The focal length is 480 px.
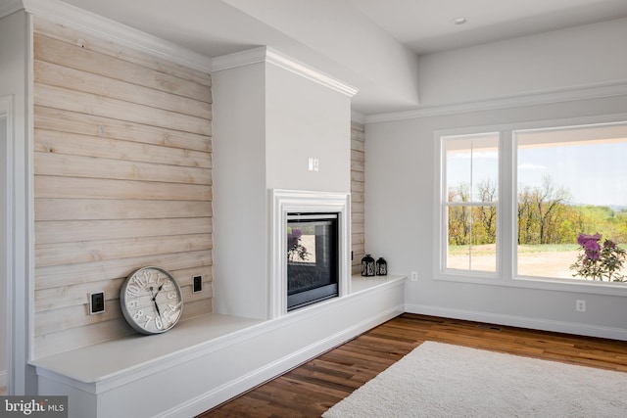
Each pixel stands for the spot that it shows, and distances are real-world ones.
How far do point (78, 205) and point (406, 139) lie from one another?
150 inches

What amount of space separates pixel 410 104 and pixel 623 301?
2.82 metres

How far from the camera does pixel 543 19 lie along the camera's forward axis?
13.9 feet

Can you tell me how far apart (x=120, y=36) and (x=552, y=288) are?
14.6 feet

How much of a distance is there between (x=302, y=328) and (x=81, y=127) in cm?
217

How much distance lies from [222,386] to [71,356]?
36.4 inches

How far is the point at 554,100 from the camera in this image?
4.73m

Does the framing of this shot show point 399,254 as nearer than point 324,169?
No

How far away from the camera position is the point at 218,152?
12.1 feet

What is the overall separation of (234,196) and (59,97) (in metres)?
1.35

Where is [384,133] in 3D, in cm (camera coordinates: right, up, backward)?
(86, 91, -576)

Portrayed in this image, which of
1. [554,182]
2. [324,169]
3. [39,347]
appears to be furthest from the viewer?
[554,182]

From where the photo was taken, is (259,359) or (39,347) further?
(259,359)

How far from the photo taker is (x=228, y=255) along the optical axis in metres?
3.64

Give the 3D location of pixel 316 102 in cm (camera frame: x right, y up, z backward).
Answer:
(3, 92, -409)

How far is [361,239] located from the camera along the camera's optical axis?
5859mm

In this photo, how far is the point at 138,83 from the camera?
10.4 feet

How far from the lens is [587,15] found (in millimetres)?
4168

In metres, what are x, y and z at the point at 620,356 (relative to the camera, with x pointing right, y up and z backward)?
(2.55, -1.23, -3.96)

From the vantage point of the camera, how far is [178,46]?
338cm

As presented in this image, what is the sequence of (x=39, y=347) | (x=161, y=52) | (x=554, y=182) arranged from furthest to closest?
(x=554, y=182), (x=161, y=52), (x=39, y=347)

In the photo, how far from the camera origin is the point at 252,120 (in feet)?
11.6

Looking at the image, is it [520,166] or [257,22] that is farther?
[520,166]
